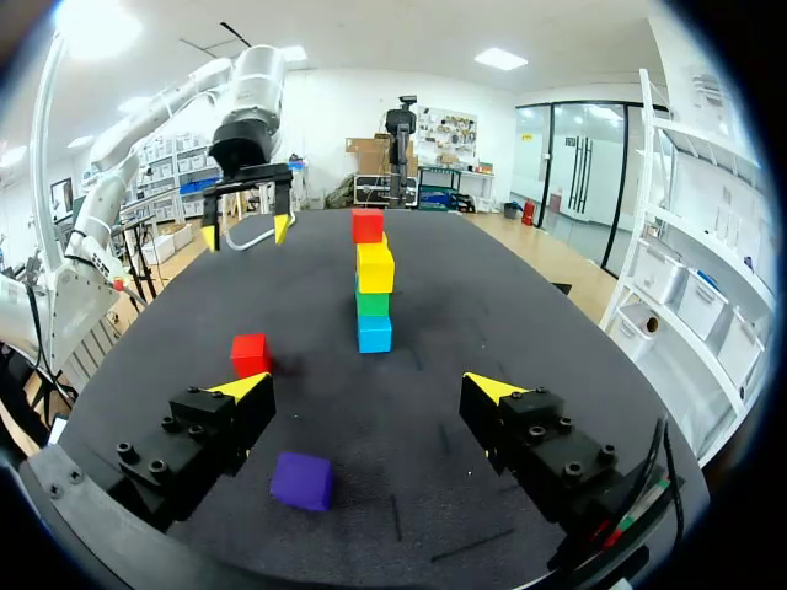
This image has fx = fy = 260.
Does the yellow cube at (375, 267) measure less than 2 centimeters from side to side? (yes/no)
No.

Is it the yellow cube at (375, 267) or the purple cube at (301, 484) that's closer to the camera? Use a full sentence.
Comparing how far the yellow cube at (375, 267) and the purple cube at (301, 484) are from the camera, the nearer is the purple cube.

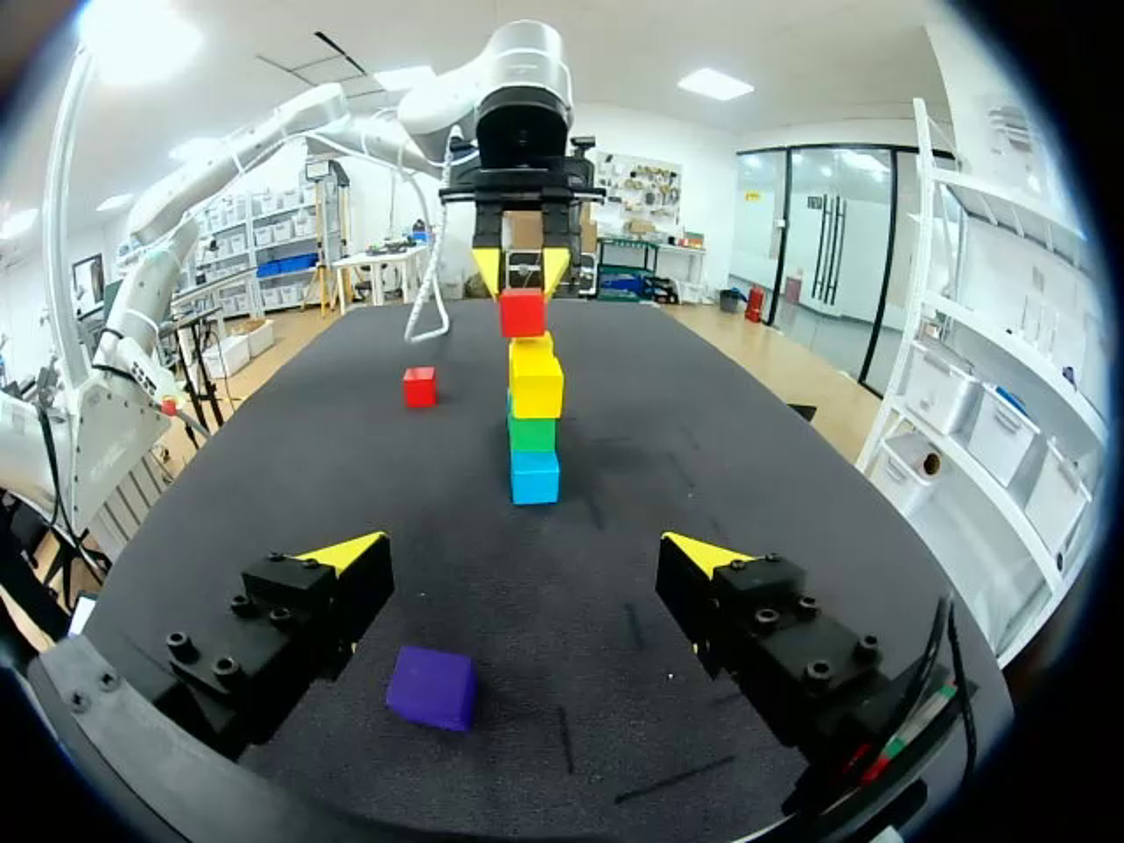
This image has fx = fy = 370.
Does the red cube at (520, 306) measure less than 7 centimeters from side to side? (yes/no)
Yes.

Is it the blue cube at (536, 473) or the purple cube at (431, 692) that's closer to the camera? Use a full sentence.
Comparing how far the blue cube at (536, 473) and the purple cube at (431, 692) are from the camera, the nearer is the purple cube.

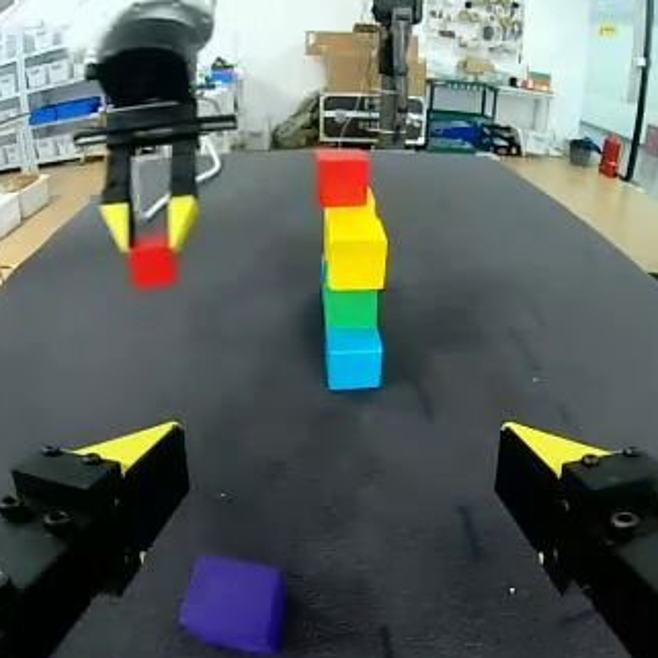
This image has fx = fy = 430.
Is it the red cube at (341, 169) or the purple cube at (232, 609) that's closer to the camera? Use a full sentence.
Comparing how far the red cube at (341, 169) and the purple cube at (232, 609) are from the camera, the nearer is the purple cube.

